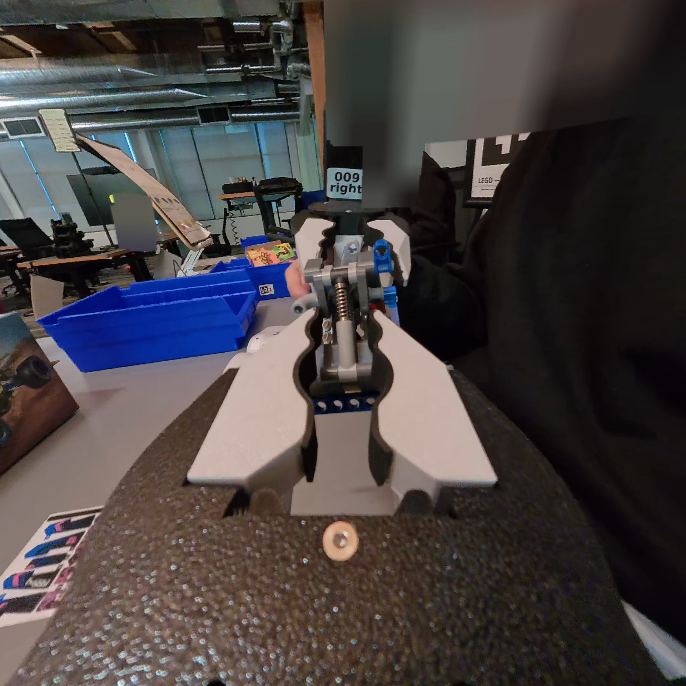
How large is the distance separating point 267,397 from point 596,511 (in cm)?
26.5

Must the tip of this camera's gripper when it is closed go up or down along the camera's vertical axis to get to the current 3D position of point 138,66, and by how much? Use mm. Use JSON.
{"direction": "up", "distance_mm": 3891}

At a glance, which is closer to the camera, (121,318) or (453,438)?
(453,438)

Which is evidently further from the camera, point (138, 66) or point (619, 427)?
point (138, 66)

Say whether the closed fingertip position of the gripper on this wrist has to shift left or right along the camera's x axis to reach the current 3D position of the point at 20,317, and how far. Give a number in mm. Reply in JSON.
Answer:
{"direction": "left", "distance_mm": 367}

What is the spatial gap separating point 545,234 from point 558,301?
61 mm

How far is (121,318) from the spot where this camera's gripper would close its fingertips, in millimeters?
454

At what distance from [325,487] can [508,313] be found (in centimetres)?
23.7

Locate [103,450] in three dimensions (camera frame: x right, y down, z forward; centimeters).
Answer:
(-26.3, 11.8, 31.6)

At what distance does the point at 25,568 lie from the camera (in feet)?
0.70

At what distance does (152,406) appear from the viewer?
0.38m

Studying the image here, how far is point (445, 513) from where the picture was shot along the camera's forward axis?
0.205ft

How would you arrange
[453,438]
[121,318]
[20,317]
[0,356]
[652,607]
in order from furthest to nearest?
1. [121,318]
2. [20,317]
3. [0,356]
4. [652,607]
5. [453,438]

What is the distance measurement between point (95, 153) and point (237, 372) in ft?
4.32

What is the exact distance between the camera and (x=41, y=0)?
2.25 meters

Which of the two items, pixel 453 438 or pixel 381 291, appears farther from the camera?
pixel 381 291

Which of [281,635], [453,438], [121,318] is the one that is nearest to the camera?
[281,635]

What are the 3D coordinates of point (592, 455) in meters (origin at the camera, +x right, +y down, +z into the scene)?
(0.188, 0.085, 0.217)

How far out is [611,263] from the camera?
0.21 m

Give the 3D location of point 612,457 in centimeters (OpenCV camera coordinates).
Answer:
(19.6, 8.3, 20.9)

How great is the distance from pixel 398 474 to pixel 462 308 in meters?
0.36

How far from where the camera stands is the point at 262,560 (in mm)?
47

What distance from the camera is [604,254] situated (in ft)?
0.71

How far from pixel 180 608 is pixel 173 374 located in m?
0.47

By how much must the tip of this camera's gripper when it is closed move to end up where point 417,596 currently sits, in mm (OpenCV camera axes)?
(11, 53, -109)

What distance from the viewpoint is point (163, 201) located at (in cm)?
108.9

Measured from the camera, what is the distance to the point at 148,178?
3.731 feet
